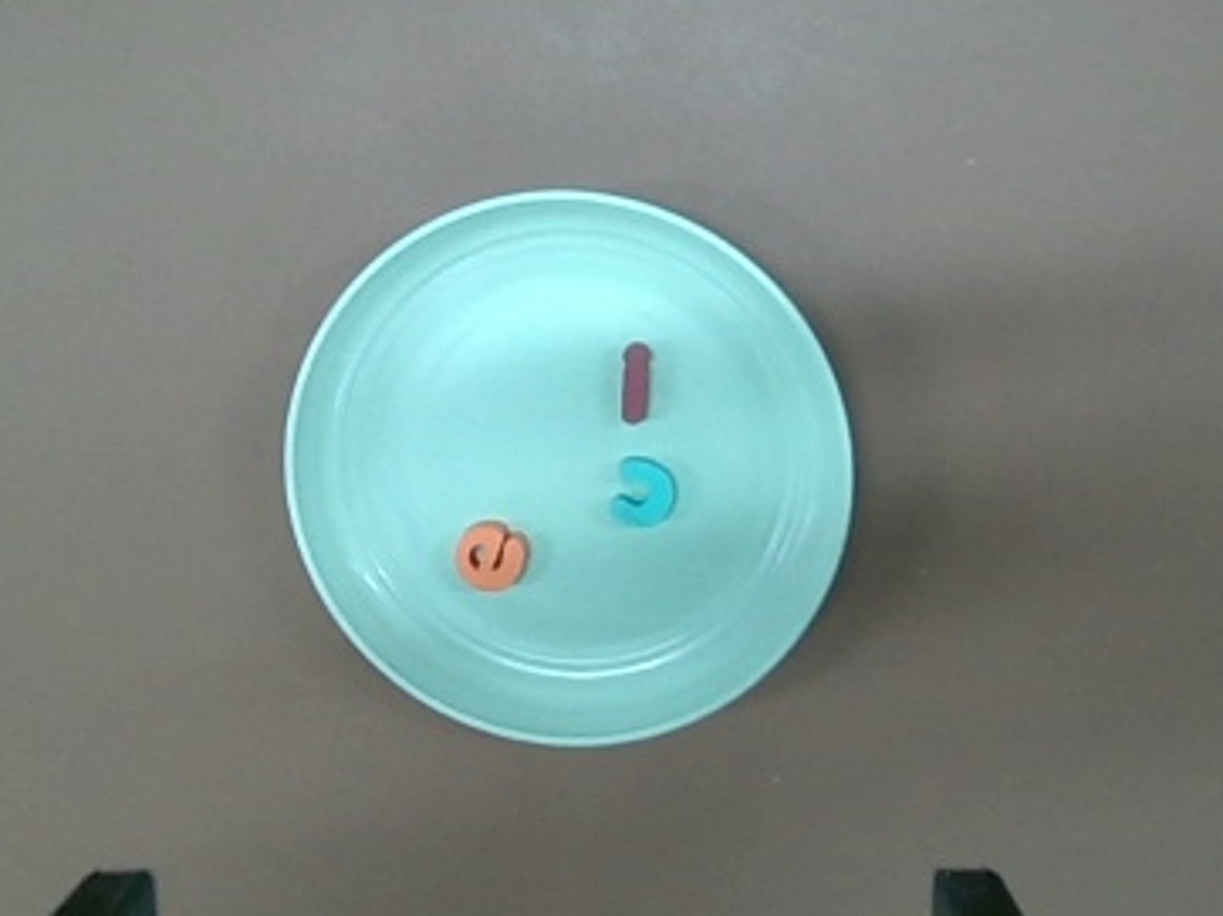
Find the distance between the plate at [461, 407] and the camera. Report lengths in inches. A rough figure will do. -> approx. 18 in
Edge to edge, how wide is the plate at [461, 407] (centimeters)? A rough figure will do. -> approx. 20 cm
